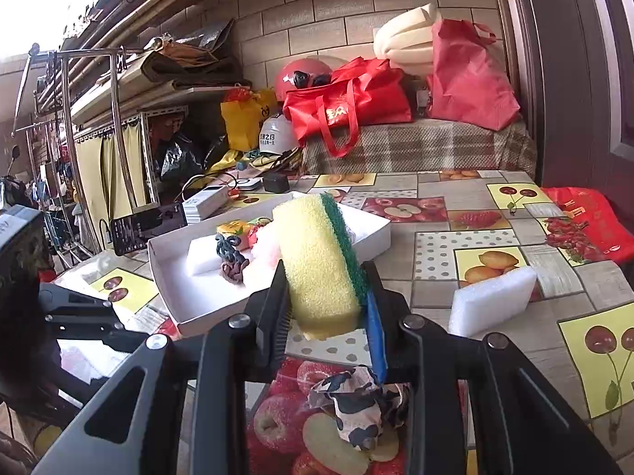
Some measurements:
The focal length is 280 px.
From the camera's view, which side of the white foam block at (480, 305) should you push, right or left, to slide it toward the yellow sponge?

right

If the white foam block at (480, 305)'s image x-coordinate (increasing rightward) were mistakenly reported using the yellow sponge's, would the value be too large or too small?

too small

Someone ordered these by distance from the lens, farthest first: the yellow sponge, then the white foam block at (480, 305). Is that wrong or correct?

wrong

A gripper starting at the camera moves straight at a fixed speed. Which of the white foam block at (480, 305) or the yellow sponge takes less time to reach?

the yellow sponge

